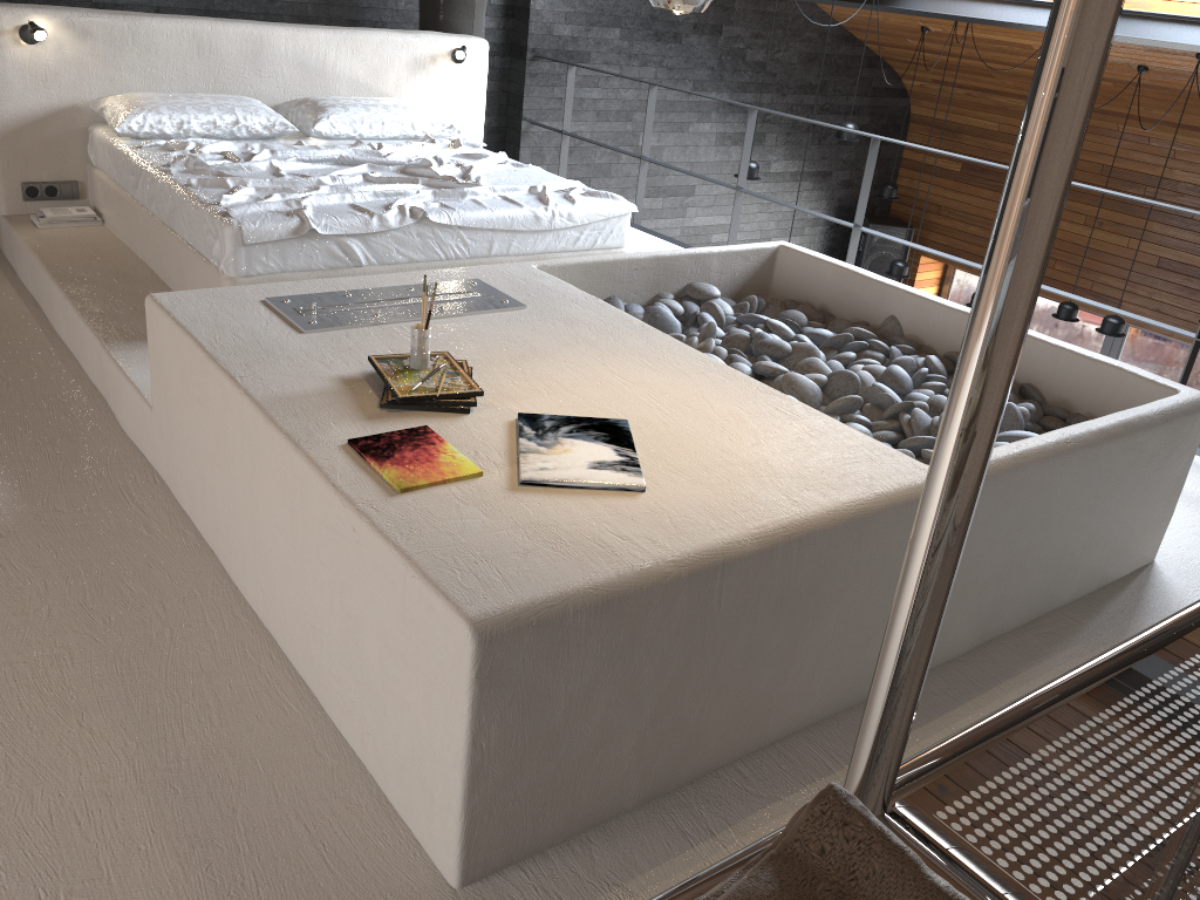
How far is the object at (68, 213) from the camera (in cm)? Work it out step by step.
Edges: (41, 214), (95, 212)
Actual span ≈ 25.3 cm
Span in the image = √((95 - 41)² + (214 - 212)²) = 54 px
Focal length ≈ 1040 px
Depth = focal length · actual span / span in the image = 1040 · 25.3 / 54 = 487.3 cm
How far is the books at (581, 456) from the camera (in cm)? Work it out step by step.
Edges: (517, 449), (638, 456)
Actual span ≈ 26.8 cm
Span in the image = √((638 - 517)² + (456 - 449)²) = 121 px
Depth = focal length · actual span / span in the image = 1040 · 26.8 / 121 = 230.3 cm
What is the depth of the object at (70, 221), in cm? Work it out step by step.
Edges: (30, 219), (97, 216)
Actual span ≈ 31.2 cm
Span in the image = √((97 - 30)² + (219 - 216)²) = 67 px
Depth = focal length · actual span / span in the image = 1040 · 31.2 / 67 = 484.3 cm
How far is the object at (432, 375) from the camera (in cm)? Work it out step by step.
Edges: (413, 390), (447, 361)
Actual span ≈ 10.8 cm
Span in the image = √((447 - 413)² + (390 - 361)²) = 45 px
Depth = focal length · actual span / span in the image = 1040 · 10.8 / 45 = 249.6 cm
